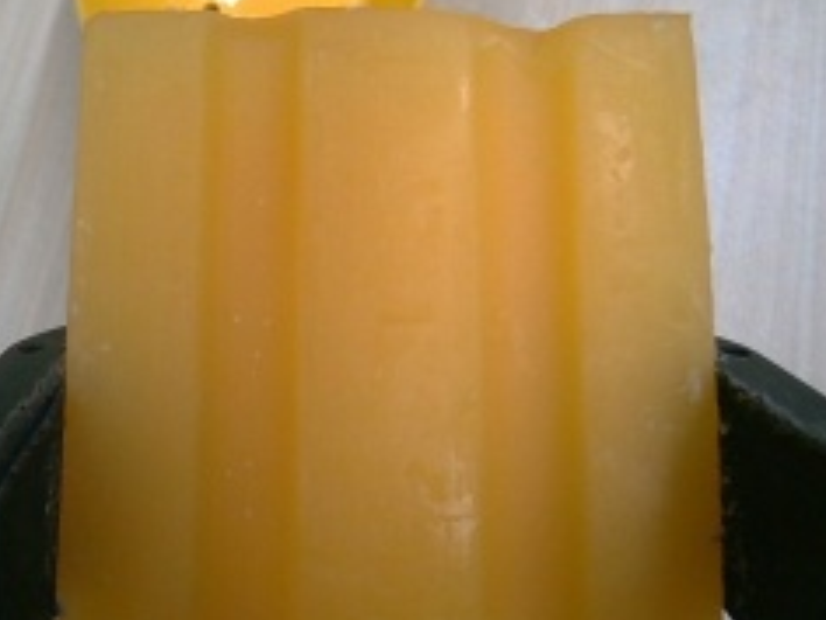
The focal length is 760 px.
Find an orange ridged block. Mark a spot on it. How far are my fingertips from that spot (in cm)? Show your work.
Where the fingertips would meet: at (369, 373), depth ≈ 11.4 cm
Orange ridged block: at (390, 551), depth ≈ 7.5 cm
Ahead = object depth - fingertip depth = 7.5 - 11.4 = -3.9 cm
Right of the fingertips ≈ -0.1 cm
Down from the fingertips ≈ 1.5 cm
Distance = √(ahead² + right² + down²) = √((-3.9)² + (-0.1)² + 1.5²) = 4.2 cm
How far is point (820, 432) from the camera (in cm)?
6.9
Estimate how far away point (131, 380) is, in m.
0.078
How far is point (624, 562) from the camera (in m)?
0.076
